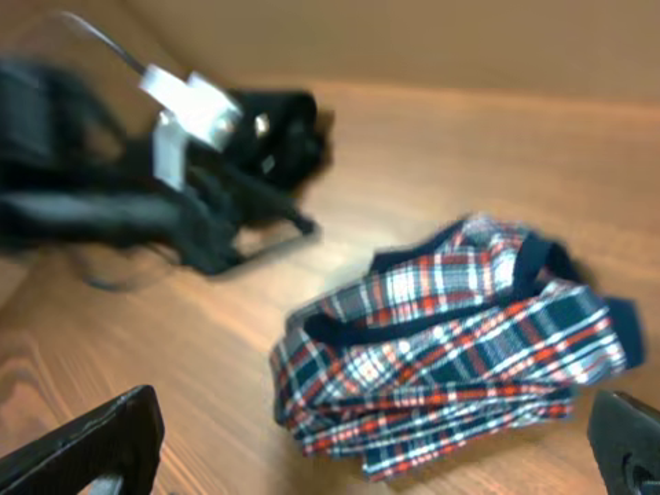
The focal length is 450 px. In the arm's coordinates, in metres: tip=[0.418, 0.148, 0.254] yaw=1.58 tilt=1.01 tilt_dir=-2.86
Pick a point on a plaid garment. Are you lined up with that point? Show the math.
Plaid garment: pixel (443, 352)
Going straight down, the gripper lands at: (542, 476)
Gap right in the image ~ -0.044 m
Gap up in the image ~ 0.072 m
Image right, in the arm's axes = (cos(yaw), sin(yaw)) = (cos(1.58), sin(1.58)) = (-0.009, 1.000)
Image up, in the arm's axes = (-sin(yaw), cos(yaw)) = (-1.000, -0.009)
Move = gap right * image right + gap up * image up = -0.044 * (-0.009, 1.000) + 0.072 * (-1.000, -0.009) = (-0.072, -0.045) m
Target = tip + move = (0.418, 0.148) + (-0.072, -0.045) = (0.346, 0.103) m
Length of the move = sqrt((-0.072)**2 + (-0.045)**2) = 0.085 m
Lined up (within 0.02 m)? 0.085 >= 0.02, so no
